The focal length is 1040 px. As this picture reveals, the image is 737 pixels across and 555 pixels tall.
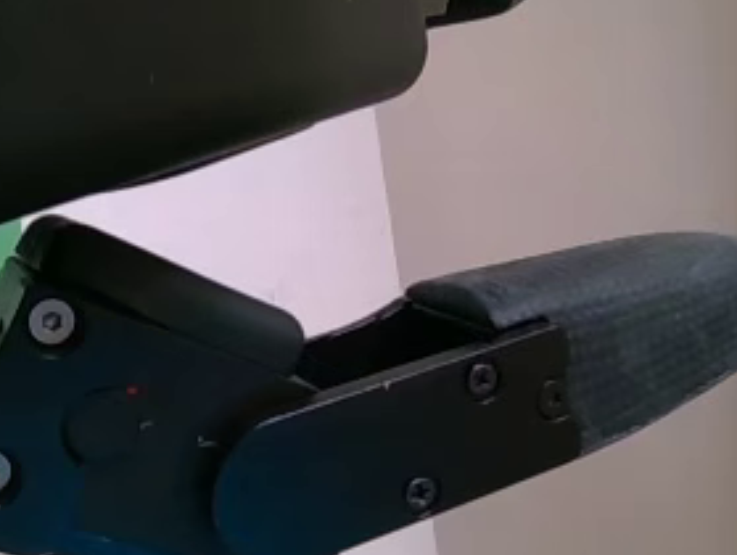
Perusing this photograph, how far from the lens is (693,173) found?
58.2cm

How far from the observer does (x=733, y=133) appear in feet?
1.873

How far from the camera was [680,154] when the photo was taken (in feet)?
1.905

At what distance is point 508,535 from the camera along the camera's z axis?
0.681 metres

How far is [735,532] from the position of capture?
2.100ft
